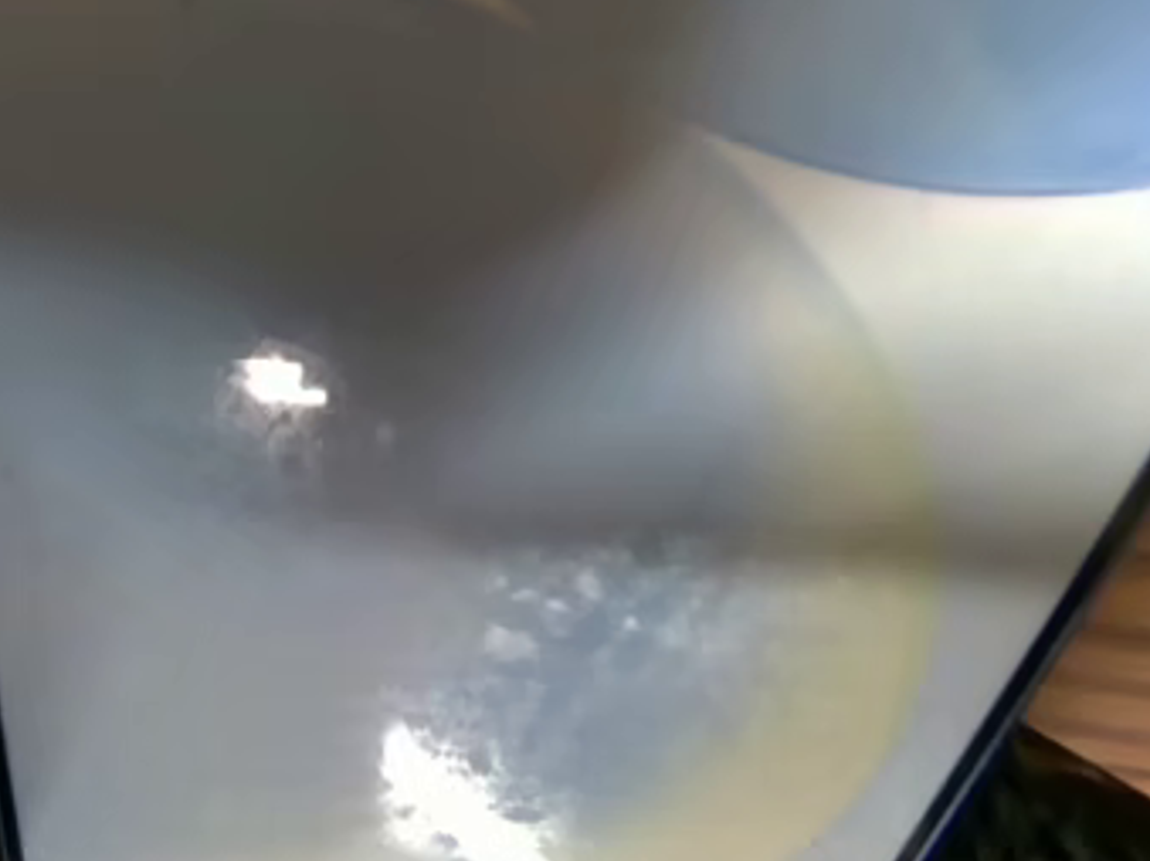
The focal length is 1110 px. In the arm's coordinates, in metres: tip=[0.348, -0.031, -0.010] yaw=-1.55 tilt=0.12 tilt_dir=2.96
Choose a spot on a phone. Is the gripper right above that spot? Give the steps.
Phone: at (625, 174)
Going straight down, the gripper lands at: (477, 764)
Gap right in the picture ≈ 0.008 m
Gap up in the picture ≈ 0.057 m
Picture right, in the arm's axes = (cos(yaw), sin(yaw)) = (cos(-1.55), sin(-1.55)) = (0.021, -1.000)
Picture up, in the arm's axes = (-sin(yaw), cos(yaw)) = (1.000, 0.021)
Move = gap right · picture right + gap up · picture up = 0.008 · (0.021, -1.000) + 0.057 · (1.000, 0.021) = (0.057, -0.007) m
New position = tip + move = (0.348, -0.031) + (0.057, -0.007) = (0.405, -0.038) m
Distance to move = √(0.057² + (-0.007)²) = 0.057 m
Lined up (within 0.02 m)? 0.057 ≥ 0.02, so no
